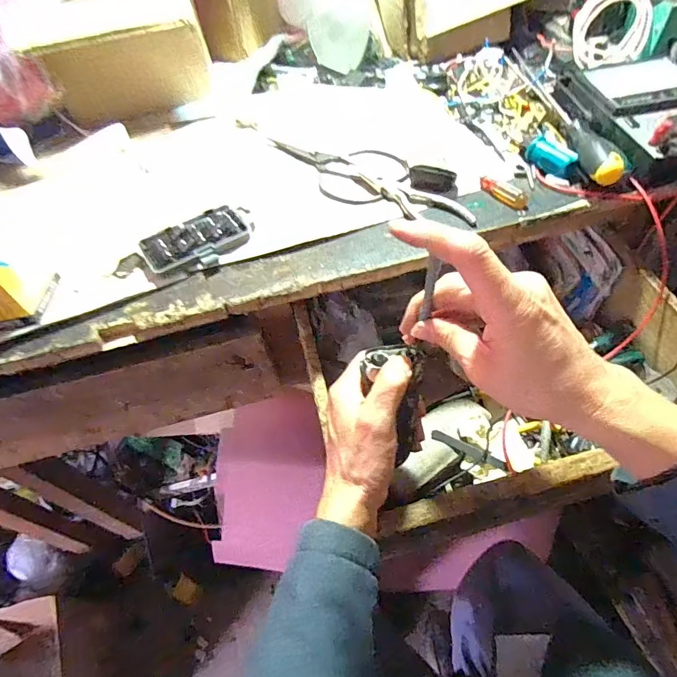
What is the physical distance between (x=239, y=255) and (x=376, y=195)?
0.532 feet

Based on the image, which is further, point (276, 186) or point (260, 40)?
point (260, 40)

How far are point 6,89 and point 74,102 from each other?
72 millimetres

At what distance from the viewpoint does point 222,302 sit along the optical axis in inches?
15.41

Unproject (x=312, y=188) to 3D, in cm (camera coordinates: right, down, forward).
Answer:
(-2.9, -17.0, 47.9)

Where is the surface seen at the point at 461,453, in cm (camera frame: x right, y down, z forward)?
(12.8, 12.0, 44.0)

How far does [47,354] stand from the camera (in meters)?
0.38

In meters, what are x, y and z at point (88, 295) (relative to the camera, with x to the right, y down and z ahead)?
(-0.244, -0.042, 0.414)

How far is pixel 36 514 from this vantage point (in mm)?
823

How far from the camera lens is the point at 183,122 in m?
0.61

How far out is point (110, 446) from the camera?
0.86 meters

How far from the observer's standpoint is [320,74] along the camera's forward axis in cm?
64.3

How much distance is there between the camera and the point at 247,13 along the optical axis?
2.019 feet

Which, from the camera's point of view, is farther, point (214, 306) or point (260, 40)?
point (260, 40)

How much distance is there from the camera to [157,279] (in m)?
0.41

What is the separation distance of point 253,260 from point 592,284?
1.315 ft

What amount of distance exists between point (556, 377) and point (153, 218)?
0.44 meters

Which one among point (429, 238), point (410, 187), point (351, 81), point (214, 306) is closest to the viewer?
point (429, 238)

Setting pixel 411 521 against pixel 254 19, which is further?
pixel 254 19

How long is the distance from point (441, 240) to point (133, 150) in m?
0.51

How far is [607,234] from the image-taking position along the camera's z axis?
51.2cm

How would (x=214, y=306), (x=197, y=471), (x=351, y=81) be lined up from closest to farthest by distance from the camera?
(x=214, y=306) → (x=351, y=81) → (x=197, y=471)

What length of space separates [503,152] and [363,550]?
0.43m
